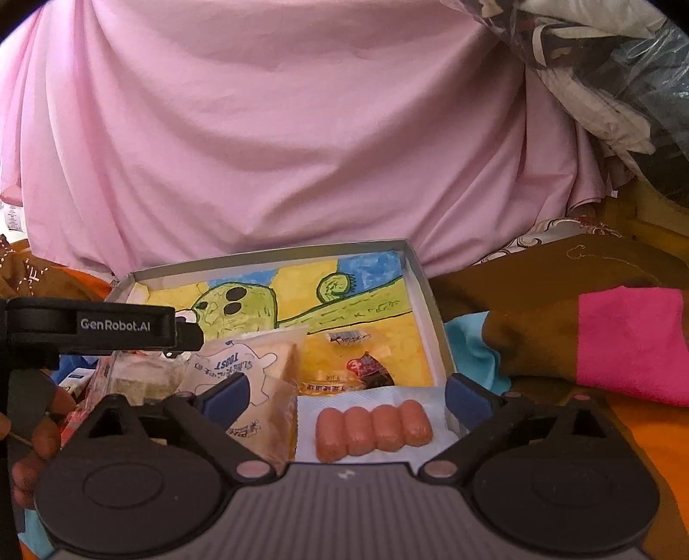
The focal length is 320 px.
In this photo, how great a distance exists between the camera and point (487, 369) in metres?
0.192

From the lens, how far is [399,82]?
0.288 metres

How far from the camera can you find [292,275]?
0.336 metres

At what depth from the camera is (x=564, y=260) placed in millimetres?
212

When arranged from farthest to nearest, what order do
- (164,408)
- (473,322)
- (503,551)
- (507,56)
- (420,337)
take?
(507,56), (420,337), (473,322), (164,408), (503,551)

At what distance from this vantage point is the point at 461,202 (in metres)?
0.315

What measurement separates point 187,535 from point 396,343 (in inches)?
8.76

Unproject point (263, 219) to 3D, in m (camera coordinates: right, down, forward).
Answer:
(-0.090, -0.085, 0.328)

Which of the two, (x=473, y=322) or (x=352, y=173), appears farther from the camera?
(x=352, y=173)

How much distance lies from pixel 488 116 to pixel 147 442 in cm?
40.6

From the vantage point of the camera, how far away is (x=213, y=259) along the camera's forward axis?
34.1 centimetres

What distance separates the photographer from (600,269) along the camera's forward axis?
182 millimetres

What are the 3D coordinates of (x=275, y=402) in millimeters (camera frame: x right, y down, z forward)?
(-40, 57, 166)

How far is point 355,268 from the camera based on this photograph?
12.97 inches

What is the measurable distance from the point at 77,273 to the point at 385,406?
390mm

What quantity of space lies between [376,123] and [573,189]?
0.784 feet

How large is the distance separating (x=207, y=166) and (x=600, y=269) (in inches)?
15.60

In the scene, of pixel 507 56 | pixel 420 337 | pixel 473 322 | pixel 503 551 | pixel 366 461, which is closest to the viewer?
pixel 503 551

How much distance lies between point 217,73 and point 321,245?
25.4cm

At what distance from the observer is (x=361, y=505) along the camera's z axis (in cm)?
4.7

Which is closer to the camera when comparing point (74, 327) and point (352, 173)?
point (74, 327)

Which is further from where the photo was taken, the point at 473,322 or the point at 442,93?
the point at 442,93

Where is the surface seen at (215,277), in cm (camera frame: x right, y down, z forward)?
(-15.4, -2.5, 35.0)
